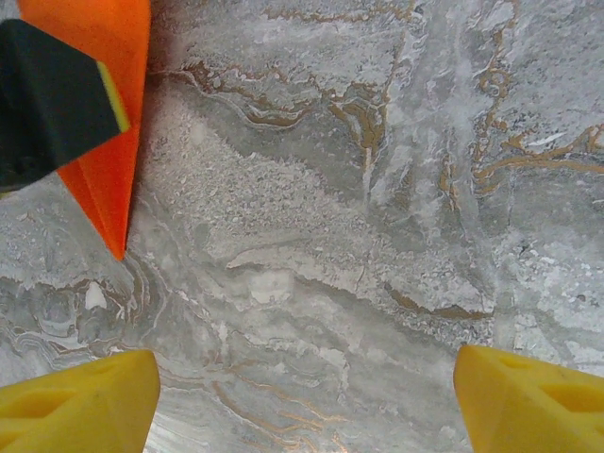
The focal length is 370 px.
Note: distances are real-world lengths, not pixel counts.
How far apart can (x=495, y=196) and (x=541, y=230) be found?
0.019m

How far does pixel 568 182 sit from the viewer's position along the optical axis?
123 mm

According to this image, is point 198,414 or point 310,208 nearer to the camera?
point 310,208

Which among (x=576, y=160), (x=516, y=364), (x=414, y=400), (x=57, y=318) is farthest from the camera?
(x=57, y=318)

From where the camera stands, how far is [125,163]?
0.702ft

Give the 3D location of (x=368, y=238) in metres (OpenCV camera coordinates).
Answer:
(0.027, 0.005, 0.154)

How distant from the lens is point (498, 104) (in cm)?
13.4

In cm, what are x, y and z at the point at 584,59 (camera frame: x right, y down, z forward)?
(9.4, -5.6, 12.3)

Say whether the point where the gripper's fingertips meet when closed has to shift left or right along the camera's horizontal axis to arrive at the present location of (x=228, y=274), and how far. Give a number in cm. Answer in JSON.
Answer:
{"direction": "left", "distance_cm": 3.9}

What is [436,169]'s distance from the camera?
0.143 meters

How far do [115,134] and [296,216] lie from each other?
0.095m

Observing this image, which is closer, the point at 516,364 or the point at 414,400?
the point at 516,364

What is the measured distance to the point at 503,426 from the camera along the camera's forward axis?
0.239ft

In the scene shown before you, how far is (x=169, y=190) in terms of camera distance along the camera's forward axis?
208 millimetres

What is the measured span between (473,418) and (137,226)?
0.649 ft

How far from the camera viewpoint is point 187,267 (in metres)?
0.200

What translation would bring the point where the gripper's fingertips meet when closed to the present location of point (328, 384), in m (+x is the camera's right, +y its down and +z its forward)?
(0.010, 0.033, 0.066)

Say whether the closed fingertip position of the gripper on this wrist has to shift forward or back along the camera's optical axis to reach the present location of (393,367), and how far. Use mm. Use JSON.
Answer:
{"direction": "forward", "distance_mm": 54}

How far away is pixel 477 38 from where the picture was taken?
138mm

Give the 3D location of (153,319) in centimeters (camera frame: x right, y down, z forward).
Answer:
(-8.6, 5.3, 21.0)

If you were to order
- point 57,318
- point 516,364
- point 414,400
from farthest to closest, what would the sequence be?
point 57,318
point 414,400
point 516,364

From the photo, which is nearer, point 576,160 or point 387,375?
point 576,160

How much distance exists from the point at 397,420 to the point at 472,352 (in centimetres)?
7.6

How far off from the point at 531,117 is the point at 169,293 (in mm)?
189

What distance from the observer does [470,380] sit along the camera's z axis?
3.39 inches

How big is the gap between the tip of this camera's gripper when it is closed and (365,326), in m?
0.065

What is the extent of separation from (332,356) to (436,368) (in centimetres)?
4.3
